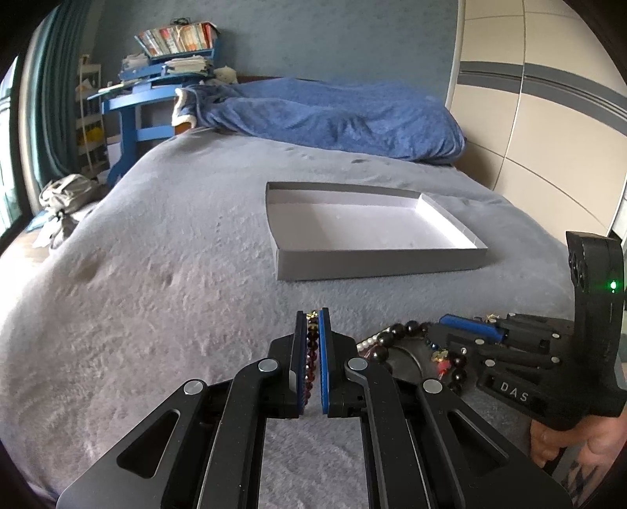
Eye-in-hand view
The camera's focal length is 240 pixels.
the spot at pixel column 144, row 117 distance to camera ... 1.325 metres.
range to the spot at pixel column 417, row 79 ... 1.465 metres.
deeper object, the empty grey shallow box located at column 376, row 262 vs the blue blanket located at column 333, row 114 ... The blue blanket.
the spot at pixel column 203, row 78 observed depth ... 0.947 metres.
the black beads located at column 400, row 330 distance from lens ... 0.187 metres.
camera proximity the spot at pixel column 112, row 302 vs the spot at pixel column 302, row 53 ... The spot at pixel column 112, row 302.
